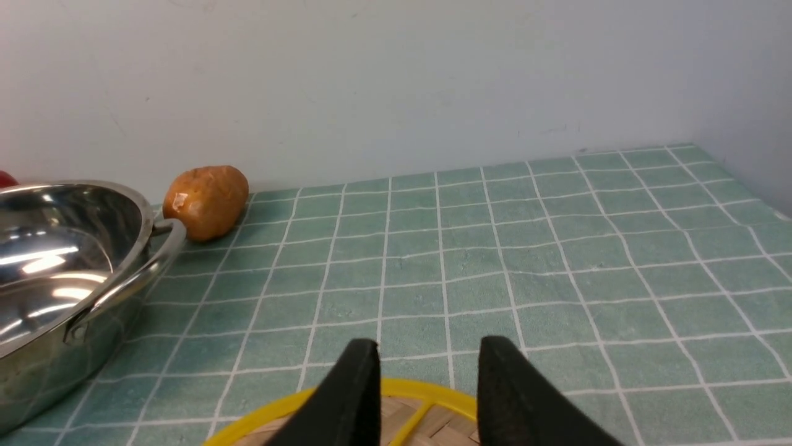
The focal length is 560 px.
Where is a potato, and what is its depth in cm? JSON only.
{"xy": [208, 201], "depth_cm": 46.1}
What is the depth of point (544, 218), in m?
0.46
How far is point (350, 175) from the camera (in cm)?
56.4
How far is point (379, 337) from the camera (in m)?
0.36
